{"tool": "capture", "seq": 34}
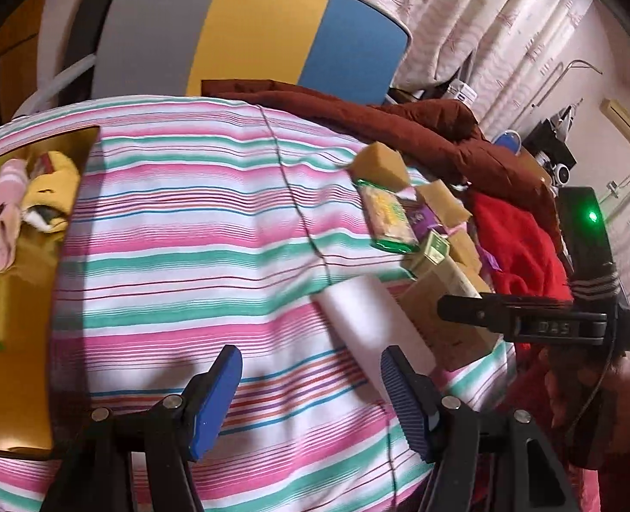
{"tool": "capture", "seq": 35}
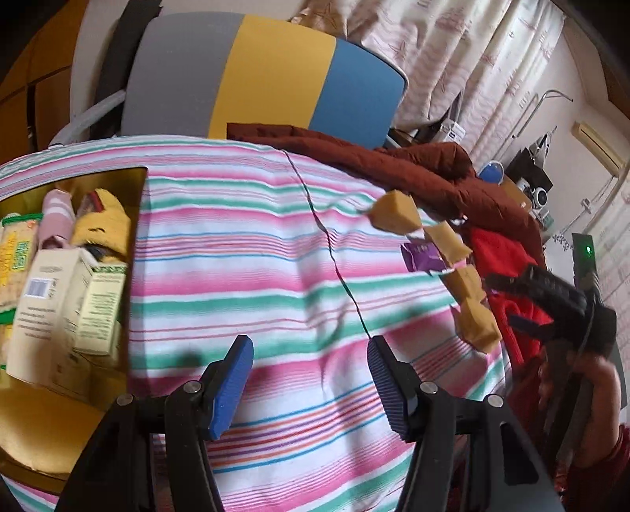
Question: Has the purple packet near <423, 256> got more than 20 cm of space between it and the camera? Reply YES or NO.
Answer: YES

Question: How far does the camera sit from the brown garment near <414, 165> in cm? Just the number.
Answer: 43.7

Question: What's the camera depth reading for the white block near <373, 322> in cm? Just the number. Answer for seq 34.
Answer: 18.9

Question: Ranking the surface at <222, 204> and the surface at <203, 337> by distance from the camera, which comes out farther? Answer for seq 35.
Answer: surface at <222, 204>

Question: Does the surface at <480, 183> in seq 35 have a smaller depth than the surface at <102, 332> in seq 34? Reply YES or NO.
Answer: NO

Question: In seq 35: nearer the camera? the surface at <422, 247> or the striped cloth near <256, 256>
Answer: striped cloth near <256, 256>

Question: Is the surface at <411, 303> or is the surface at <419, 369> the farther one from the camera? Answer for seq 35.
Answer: surface at <411, 303>

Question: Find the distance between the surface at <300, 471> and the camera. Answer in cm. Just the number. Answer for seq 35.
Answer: 12.7

